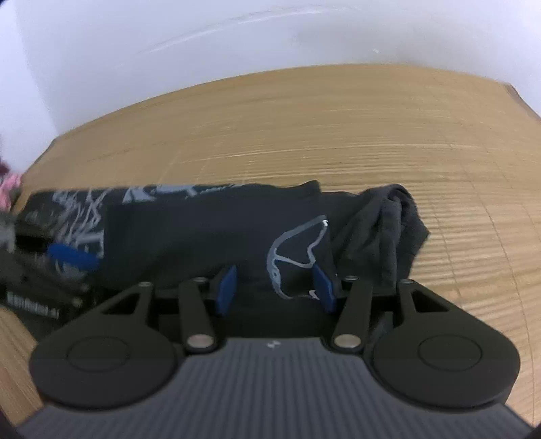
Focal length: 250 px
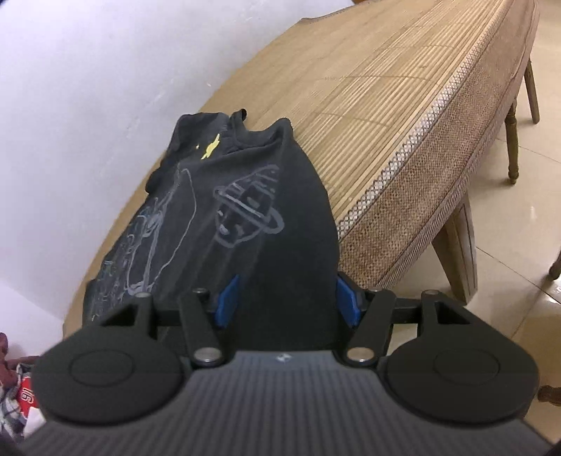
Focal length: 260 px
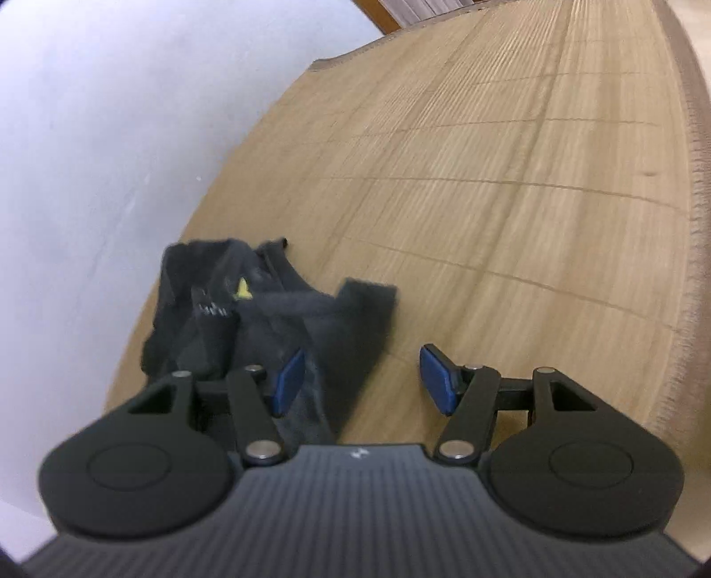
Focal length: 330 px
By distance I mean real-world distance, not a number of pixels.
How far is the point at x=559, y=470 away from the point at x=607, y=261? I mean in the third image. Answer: approx. 0.117m
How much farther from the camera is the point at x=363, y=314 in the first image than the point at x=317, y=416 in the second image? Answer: 0.032m
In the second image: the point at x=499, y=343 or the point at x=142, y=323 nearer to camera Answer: the point at x=499, y=343
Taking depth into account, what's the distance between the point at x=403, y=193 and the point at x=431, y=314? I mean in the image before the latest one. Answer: approx. 0.101m
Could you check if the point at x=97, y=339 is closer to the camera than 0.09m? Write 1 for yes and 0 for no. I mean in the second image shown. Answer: 1
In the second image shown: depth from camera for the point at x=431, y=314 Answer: approx. 0.076m
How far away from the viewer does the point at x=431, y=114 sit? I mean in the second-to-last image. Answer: approx. 0.147m
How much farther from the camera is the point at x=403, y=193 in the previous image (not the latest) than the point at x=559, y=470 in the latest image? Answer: 0.106m
